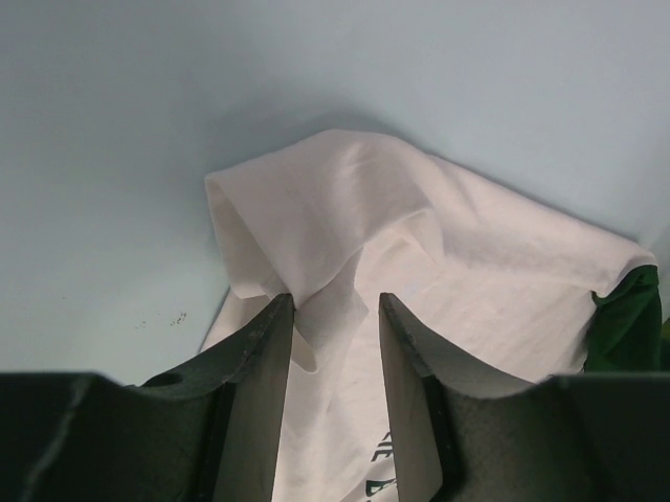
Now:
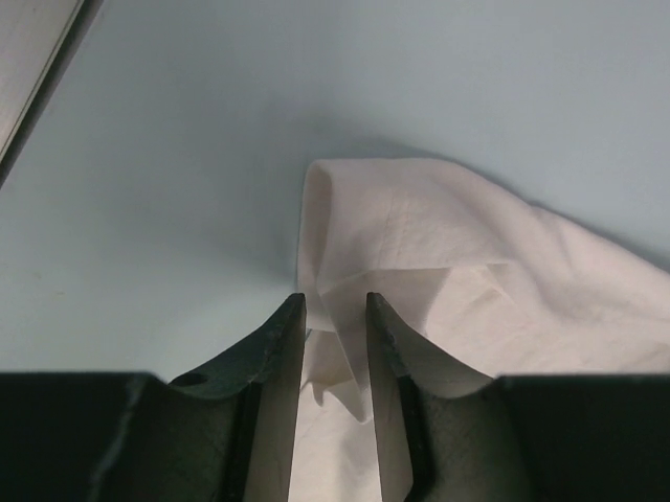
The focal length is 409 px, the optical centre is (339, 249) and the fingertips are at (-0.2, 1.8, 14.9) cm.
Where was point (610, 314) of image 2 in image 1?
[516, 256]
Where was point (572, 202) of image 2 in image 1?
[466, 151]
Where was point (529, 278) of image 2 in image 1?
[439, 228]
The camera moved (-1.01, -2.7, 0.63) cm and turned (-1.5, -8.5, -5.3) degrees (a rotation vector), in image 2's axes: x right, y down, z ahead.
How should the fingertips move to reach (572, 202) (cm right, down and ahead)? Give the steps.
In image 1: (466, 151)
Lens distortion: small
Without the rotation = (466, 151) rotated by (1.5, 8.5, 5.3) degrees = (547, 149)
Parallax in y = 149 - 202 = -53 px
Pixels from centre = 149 - 249 = -100 px
Depth = (focal length × move down - pixels from centre × move ahead) / parallax = (409 × (-2.7) - (-100) × 0.63) / (-53) = (-1104.3 - (-63)) / (-53) = -1041.3 / (-53) = 19.6 cm
Right of the camera = (x - centre x) × depth / focal length = (572 - 339) × 19.6 / 409 = 11.2 cm
Down from the camera = (y - centre y) × depth / focal length = (202 - 249) × 19.6 / 409 = -2.3 cm
From the fingertips = (right, down, depth) - fingertips = (11.2, -2.3, 19.6) - (-0.2, 1.8, 14.9) = (11.4, -4.1, 4.7) cm
Would the fingertips close on that exact spot? no
